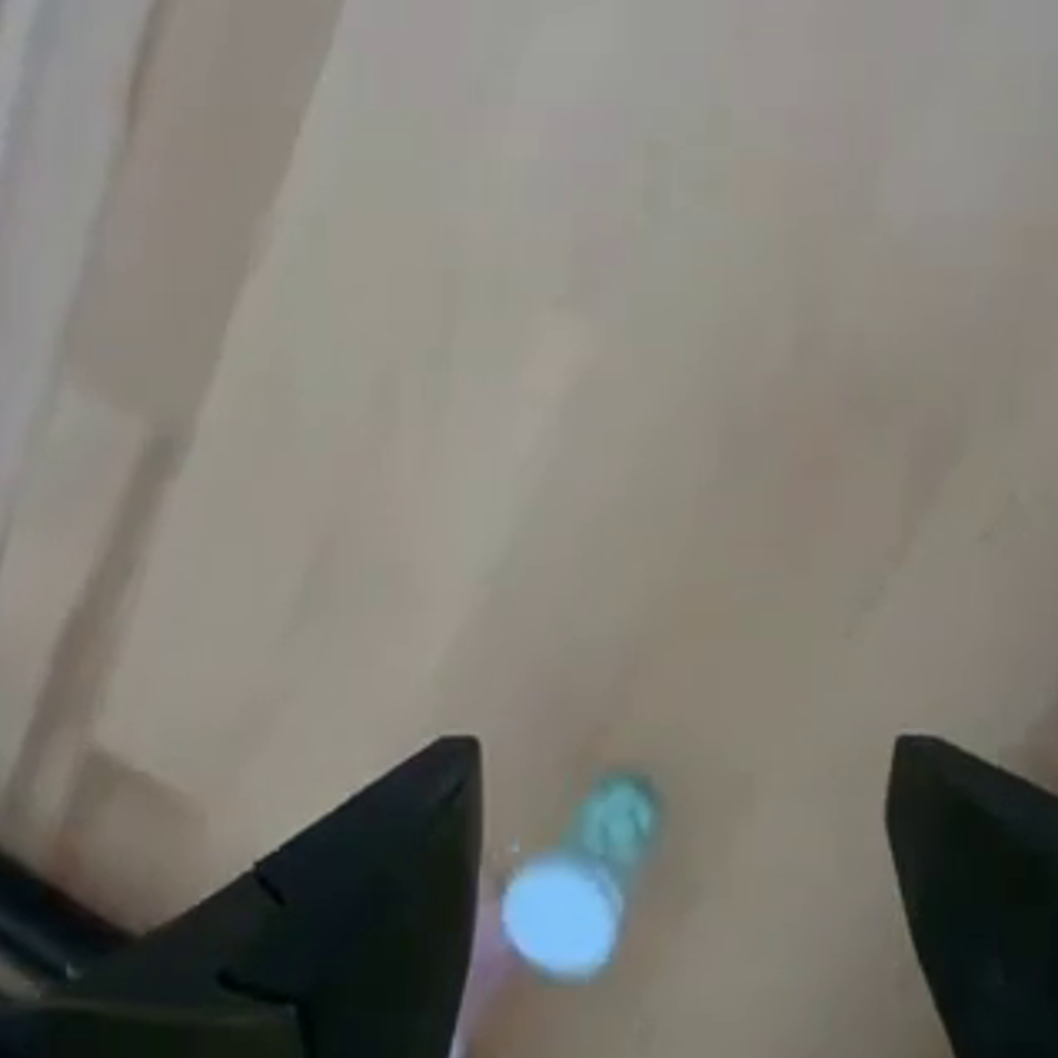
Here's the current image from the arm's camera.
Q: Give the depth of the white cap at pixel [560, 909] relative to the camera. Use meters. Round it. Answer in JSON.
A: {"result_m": 0.24}
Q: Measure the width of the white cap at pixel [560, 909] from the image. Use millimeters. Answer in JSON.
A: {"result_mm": 27}
